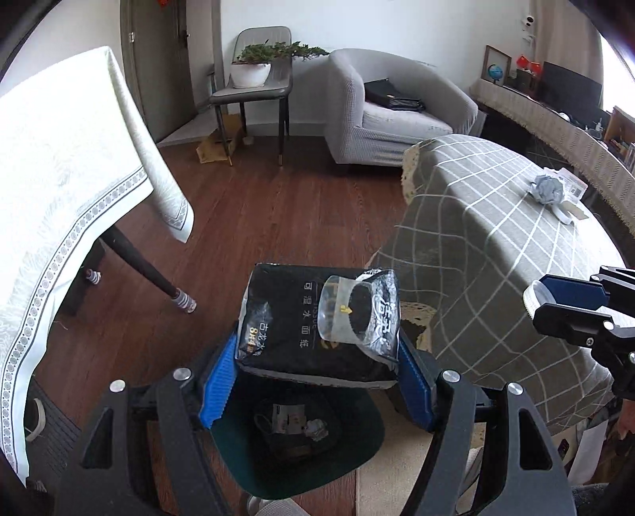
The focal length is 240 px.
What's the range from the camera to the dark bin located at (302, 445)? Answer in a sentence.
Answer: From the lens, the dark bin located at (302, 445) is about 0.446 meters away.
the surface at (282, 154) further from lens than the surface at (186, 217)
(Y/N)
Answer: Y
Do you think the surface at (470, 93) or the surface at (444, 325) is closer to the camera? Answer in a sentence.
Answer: Between the surface at (470, 93) and the surface at (444, 325), the one that comes first in depth is the surface at (444, 325).
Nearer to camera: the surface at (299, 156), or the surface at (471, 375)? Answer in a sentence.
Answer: Of the surface at (299, 156) and the surface at (471, 375), the camera is closer to the surface at (471, 375).
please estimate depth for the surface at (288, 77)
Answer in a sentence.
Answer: Relative to the camera, the surface at (288, 77) sits at a depth of 1.100 meters.
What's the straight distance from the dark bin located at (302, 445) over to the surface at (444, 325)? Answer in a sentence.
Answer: The vector from the dark bin located at (302, 445) to the surface at (444, 325) has a length of 0.460 meters.
